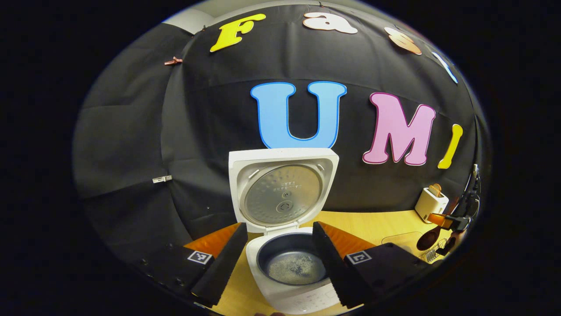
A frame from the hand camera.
Guess how far pixel column 188, row 112 is from the lens.
About 22.7 inches.
Is pixel column 194, row 145 further back in the scene than pixel column 333, row 82? Yes or no?
Yes.
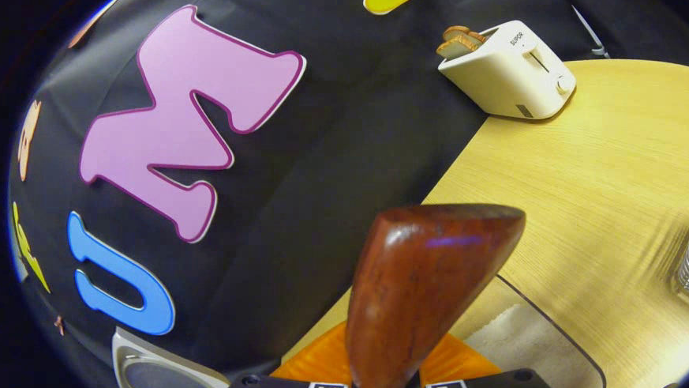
Guess how far pixel column 410, row 323 is from the lens.
About 2.0 inches.
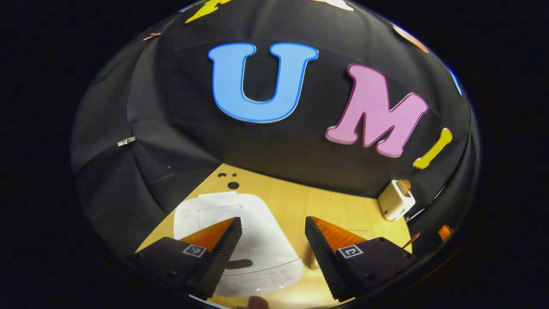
Guess how far pixel column 214, row 170 is from the lens.
About 29.9 inches.
